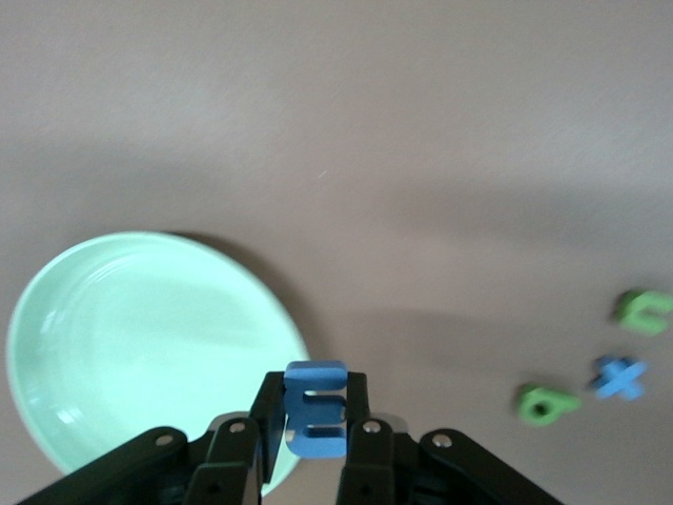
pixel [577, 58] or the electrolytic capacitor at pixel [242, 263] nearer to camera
Not visible
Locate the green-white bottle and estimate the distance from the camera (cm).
No green-white bottle in view
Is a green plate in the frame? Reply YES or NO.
YES
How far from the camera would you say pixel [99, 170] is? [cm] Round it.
Approximately 25cm
